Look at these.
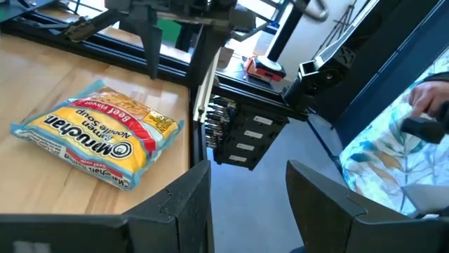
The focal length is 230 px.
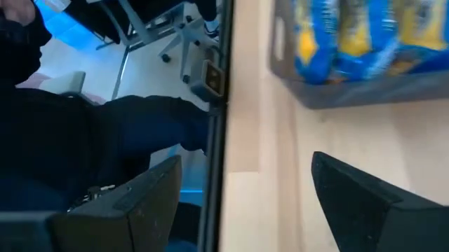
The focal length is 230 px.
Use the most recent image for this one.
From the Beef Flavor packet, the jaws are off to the left as seen in the photo.
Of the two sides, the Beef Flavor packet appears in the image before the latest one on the left.
